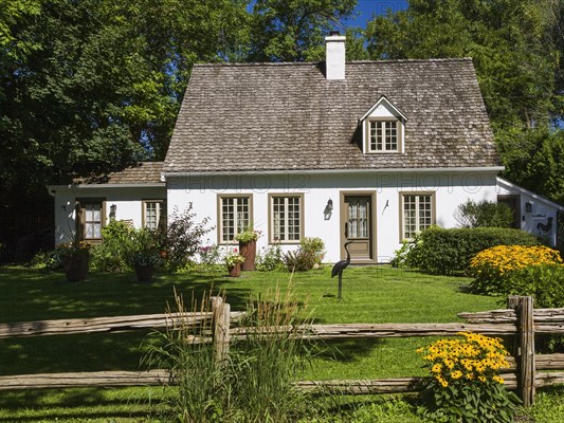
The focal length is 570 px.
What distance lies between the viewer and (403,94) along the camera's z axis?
69.0ft

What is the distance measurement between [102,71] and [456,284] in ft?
51.8

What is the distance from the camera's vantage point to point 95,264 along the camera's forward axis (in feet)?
57.0

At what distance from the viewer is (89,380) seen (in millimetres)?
5148

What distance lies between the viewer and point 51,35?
2047 cm

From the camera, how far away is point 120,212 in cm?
2136

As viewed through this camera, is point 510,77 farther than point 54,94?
Yes

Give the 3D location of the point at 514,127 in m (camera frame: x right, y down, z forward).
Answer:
(11.74, -4.24, 29.16)

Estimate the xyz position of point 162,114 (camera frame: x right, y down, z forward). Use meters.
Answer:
(-5.93, -4.80, 28.26)

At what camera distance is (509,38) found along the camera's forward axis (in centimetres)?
3546

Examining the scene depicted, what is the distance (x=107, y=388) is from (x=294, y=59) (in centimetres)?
3075

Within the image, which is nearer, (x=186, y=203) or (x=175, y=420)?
(x=175, y=420)

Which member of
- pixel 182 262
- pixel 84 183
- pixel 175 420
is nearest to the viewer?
pixel 175 420

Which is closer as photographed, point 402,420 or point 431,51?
point 402,420

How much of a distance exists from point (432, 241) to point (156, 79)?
61.0ft

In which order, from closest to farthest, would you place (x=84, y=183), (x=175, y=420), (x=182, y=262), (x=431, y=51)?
(x=175, y=420) < (x=182, y=262) < (x=84, y=183) < (x=431, y=51)

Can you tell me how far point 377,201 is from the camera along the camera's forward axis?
62.8 feet

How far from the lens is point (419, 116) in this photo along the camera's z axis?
66.4 feet

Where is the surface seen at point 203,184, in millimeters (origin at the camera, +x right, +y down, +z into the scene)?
(-2620, -903, 19085)

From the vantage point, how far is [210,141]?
19.6 m

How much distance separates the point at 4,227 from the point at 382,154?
1500 cm

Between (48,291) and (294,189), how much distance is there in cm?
909

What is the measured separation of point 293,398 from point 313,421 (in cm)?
40
